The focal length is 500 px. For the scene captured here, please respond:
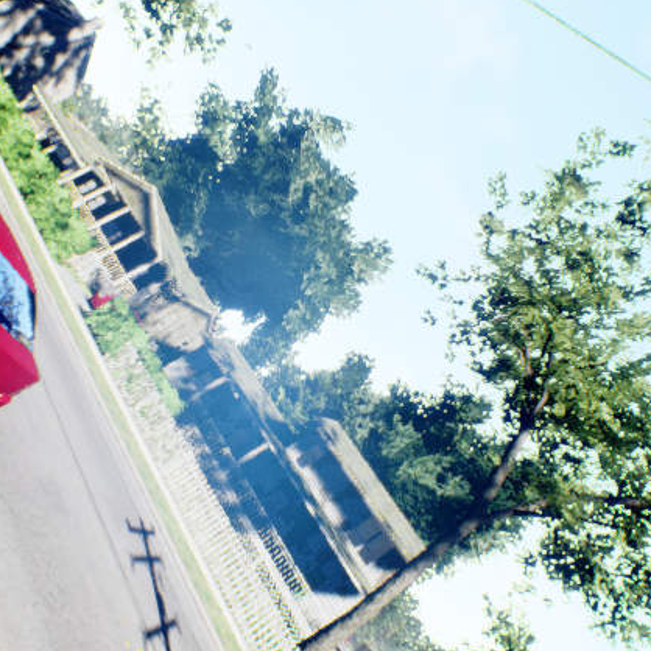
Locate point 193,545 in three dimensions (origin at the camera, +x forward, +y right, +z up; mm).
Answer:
(14938, -4048, -6679)

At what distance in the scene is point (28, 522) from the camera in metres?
6.25

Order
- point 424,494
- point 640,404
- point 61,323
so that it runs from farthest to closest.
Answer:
point 424,494 > point 640,404 > point 61,323

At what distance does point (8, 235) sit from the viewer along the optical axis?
6062mm

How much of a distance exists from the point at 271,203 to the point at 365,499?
1743 inches

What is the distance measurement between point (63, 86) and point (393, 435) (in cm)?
5014

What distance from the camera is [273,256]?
66.5 metres

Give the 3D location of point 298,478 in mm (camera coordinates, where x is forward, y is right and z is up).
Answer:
(29870, -1752, -9128)

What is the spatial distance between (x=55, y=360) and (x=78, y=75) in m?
51.6

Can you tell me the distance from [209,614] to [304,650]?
5151 mm

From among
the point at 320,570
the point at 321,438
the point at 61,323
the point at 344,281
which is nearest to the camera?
the point at 61,323

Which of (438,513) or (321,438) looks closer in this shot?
(321,438)

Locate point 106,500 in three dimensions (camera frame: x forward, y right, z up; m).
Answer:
(9.73, -4.43, -3.52)

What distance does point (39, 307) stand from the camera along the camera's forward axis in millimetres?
13358

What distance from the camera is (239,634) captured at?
14.1m

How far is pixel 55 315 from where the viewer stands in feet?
48.5

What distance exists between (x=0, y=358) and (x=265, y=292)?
6770 centimetres

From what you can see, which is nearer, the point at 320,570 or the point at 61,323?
the point at 61,323

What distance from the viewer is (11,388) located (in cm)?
582

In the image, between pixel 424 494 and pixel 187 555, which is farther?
pixel 424 494

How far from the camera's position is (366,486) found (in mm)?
33429

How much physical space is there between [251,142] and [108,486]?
65913 millimetres

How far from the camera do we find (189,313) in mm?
39143
